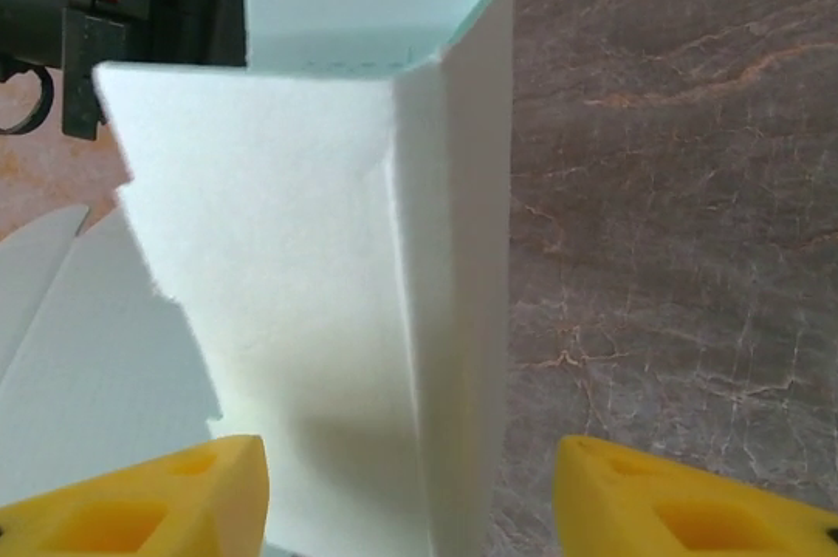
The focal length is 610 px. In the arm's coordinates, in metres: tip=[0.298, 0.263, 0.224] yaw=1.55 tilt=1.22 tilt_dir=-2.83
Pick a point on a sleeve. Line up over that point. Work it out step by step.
Sleeve: at (312, 259)
Spot straight below the gripper: (411, 463)
Gap right in the picture ≈ 0.012 m (measured parallel to the ground, though from here the point appears left of the landing spot)
Gap up in the picture ≈ 0.017 m
Picture right, in the arm's axes = (cos(yaw), sin(yaw)) = (cos(1.55), sin(1.55)) = (0.021, 1.000)
Picture up, in the arm's axes = (-sin(yaw), cos(yaw)) = (-1.000, 0.021)
Move = gap right × picture right + gap up × picture up = 0.012 × (0.021, 1.000) + 0.017 × (-1.000, 0.021) = (-0.017, 0.012) m
New position = tip + move = (0.298, 0.263) + (-0.017, 0.012) = (0.281, 0.275) m
Length of the move = √((-0.017)² + 0.012²) = 0.021 m
Lined up to begin with (within 0.02 m)? 0.021 ≥ 0.02, so no
